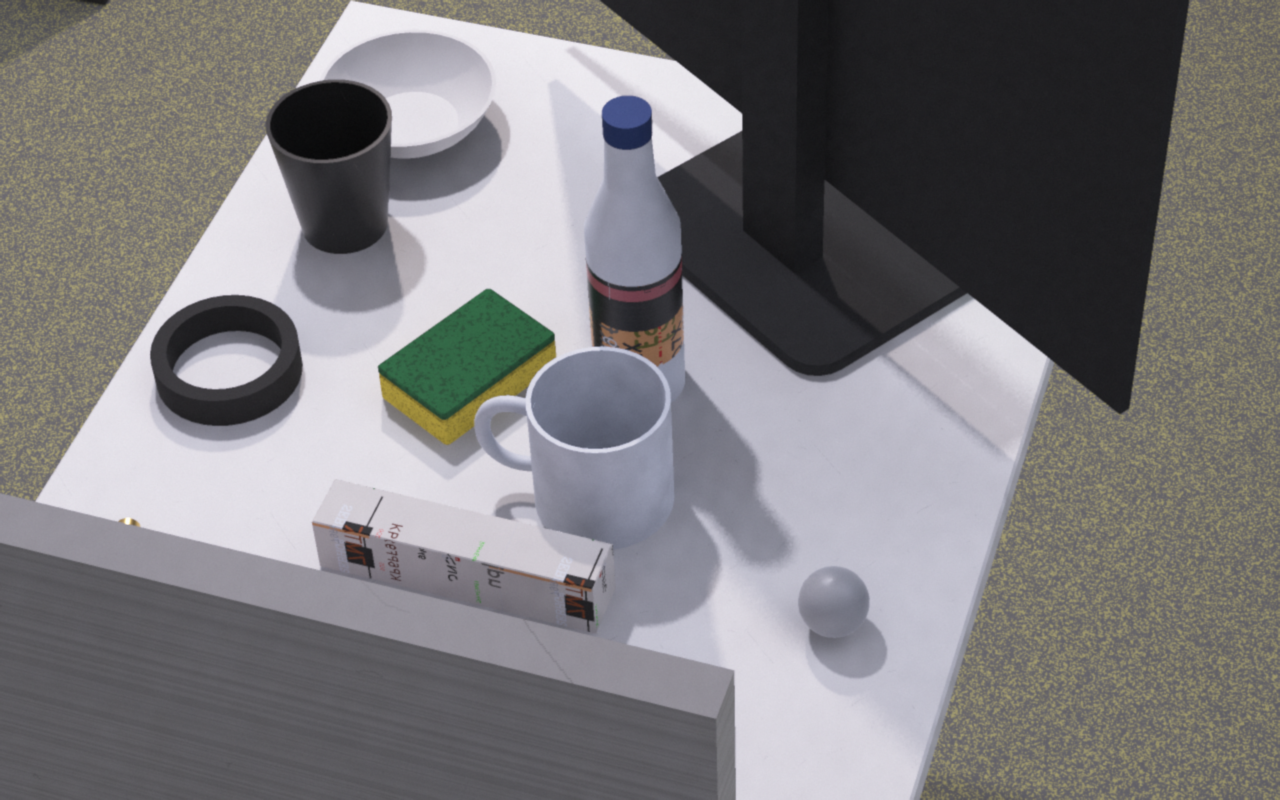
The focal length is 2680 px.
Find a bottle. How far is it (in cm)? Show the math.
Pixel: (635, 248)
Edge pixels: (585, 251), (680, 247)
Size in the image = √((680 - 585)² + (251 - 247)²) = 95 px
Physical size ≈ 5.8 cm
Depth = focal length × physical size / size in the image = 2680 × 5.8 / 95 = 163.6 cm
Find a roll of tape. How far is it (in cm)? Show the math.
Pixel: (239, 397)
Edge pixels: (153, 373), (299, 347)
Size in the image = √((299 - 153)² + (373 - 347)²) = 148 px
Physical size ≈ 9.6 cm
Depth = focal length × physical size / size in the image = 2680 × 9.6 / 148 = 173.8 cm
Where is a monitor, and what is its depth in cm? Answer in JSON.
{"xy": [935, 155], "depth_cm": 164.4}
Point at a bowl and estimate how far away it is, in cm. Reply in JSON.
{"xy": [422, 85], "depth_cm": 195.7}
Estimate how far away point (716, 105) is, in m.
1.942
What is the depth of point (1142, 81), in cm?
144.2
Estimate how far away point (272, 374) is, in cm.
173.8
